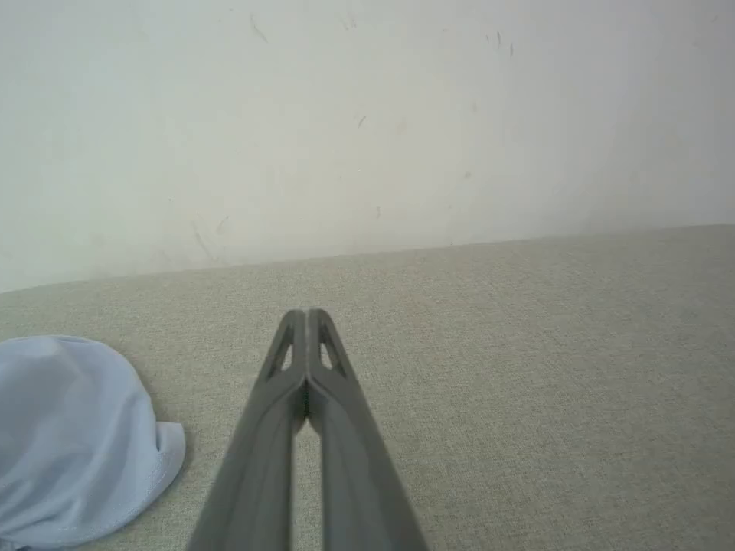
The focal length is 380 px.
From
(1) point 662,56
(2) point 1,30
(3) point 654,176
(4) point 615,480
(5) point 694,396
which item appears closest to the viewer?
(4) point 615,480

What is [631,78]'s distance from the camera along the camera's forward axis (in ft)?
1.705

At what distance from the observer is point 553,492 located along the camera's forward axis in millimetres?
213

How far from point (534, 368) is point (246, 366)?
0.682ft

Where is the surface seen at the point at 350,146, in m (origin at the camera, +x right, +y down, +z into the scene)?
(-0.024, -0.170, 0.494)

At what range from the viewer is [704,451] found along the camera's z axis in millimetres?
236

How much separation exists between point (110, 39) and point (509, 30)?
45.6cm

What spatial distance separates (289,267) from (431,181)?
255 millimetres

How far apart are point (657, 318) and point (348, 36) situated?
1.349 feet

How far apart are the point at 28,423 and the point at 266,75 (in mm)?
403

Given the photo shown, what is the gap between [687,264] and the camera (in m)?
0.420

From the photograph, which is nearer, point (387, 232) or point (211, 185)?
point (211, 185)

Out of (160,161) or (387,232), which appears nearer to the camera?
(160,161)

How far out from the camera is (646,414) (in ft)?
0.839

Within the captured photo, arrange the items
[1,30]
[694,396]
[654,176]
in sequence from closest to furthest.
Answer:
[694,396], [1,30], [654,176]

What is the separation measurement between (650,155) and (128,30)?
28.42 inches

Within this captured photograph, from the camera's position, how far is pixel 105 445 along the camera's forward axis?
7.74 inches

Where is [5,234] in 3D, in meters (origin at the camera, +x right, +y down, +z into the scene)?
(-0.511, -0.057, 0.461)

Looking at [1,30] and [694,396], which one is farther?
[1,30]

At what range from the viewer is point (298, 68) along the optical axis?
16.78 inches

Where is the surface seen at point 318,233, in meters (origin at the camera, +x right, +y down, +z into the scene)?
(-0.075, -0.062, 0.560)

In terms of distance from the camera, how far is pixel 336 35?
41.5cm

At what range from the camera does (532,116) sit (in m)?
0.523
